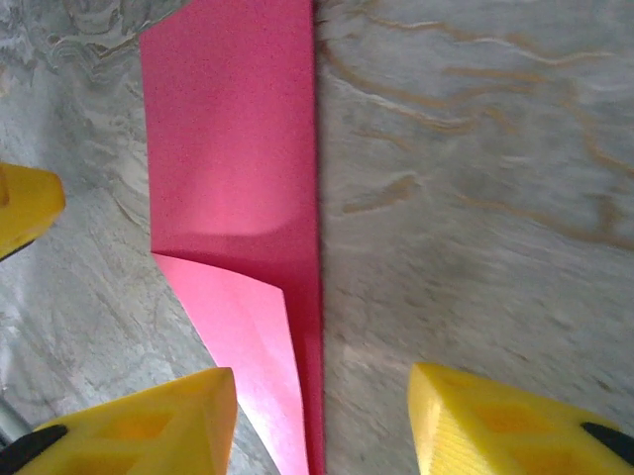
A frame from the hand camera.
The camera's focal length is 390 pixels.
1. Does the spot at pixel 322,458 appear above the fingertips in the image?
No
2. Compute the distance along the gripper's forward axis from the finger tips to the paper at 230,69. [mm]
~81 mm
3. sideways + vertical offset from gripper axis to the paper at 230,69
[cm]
Left by 3.2 cm / up by 6.8 cm
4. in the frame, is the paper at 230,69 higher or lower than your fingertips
Higher
